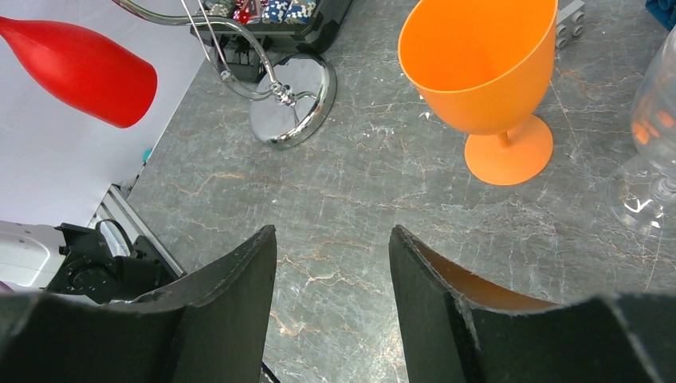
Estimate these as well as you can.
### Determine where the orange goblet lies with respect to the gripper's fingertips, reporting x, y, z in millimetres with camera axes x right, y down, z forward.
(97, -118, 85)

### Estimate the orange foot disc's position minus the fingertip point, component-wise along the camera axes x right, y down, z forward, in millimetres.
(152, -41, 164)

